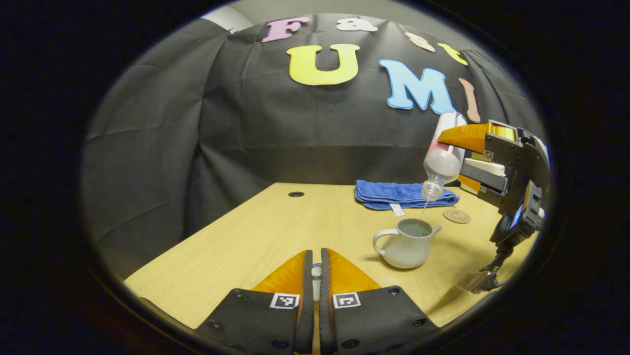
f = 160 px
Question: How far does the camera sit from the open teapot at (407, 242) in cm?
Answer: It's roughly 18.0 cm from the lens.

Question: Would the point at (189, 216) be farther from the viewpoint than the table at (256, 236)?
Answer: yes

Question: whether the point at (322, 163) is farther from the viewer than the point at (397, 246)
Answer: yes

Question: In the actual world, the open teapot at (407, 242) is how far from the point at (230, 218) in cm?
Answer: Best guess: 39.9 cm.

